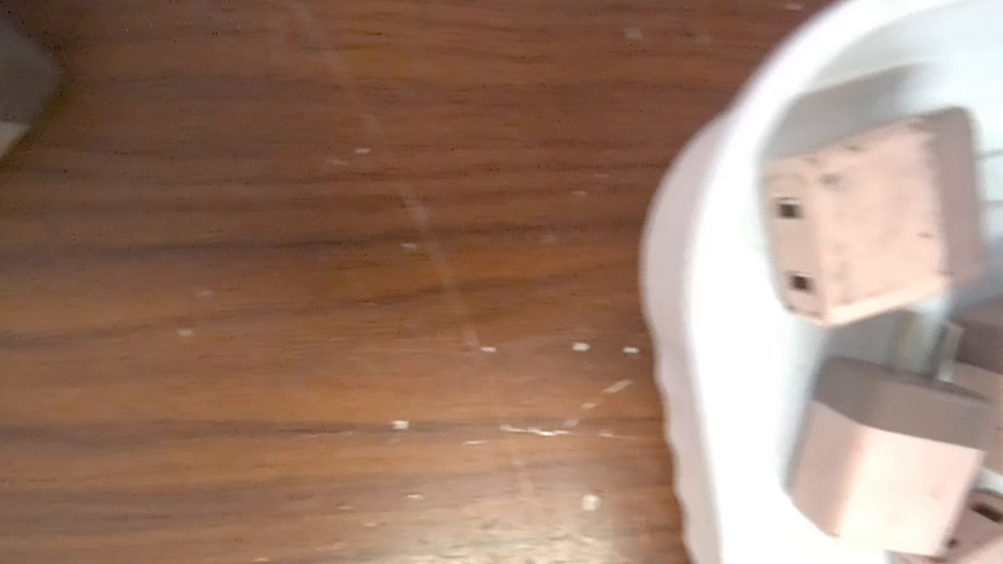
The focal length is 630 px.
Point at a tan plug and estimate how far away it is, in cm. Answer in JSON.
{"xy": [875, 219], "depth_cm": 14.9}
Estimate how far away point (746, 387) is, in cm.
18.4
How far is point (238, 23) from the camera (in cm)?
13.8
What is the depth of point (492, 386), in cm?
16.8
